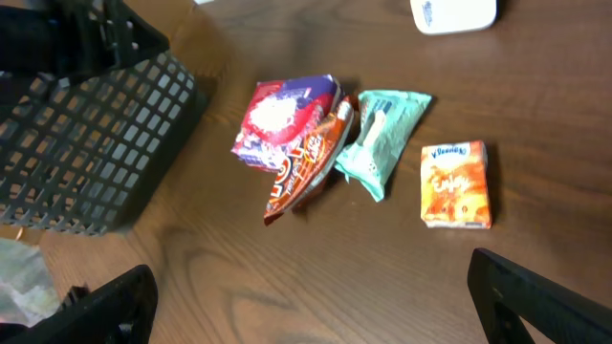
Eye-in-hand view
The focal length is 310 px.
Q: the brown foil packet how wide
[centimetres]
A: 4.6cm
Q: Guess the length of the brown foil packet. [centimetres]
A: 13.6cm
